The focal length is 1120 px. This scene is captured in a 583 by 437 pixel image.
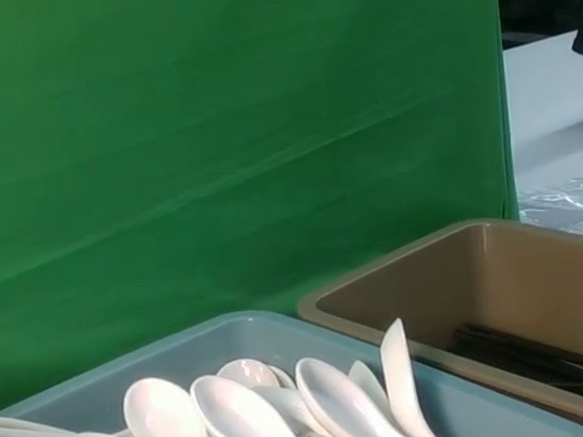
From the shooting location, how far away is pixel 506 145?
995mm

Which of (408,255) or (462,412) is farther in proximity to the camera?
(408,255)

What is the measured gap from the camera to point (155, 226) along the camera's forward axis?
30.27 inches

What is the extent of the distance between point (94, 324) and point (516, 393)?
0.917ft

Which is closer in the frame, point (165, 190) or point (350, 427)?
point (350, 427)

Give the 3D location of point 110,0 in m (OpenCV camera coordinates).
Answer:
(-0.112, -0.135, 0.712)

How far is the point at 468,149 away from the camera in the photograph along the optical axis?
0.963 m

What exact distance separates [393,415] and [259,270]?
21.0 cm

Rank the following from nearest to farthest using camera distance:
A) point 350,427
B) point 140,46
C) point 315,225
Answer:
1. point 350,427
2. point 140,46
3. point 315,225

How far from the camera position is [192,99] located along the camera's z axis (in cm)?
76.8

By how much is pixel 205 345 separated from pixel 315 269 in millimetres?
134

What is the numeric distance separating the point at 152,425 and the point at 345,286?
0.208m

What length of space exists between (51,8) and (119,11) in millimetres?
46

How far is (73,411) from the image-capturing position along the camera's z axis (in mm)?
696

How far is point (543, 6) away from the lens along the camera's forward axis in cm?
513.6

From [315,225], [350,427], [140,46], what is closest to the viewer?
[350,427]

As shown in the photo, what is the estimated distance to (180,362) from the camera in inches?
29.91

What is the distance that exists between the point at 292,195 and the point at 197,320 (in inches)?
4.67

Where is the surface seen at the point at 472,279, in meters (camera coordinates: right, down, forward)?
(0.151, 0.051, 0.932)

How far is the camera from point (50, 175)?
710 mm

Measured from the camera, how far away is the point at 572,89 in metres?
1.758

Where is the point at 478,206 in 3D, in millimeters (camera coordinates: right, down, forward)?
(166, -11, 989)

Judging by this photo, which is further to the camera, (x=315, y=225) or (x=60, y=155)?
(x=315, y=225)
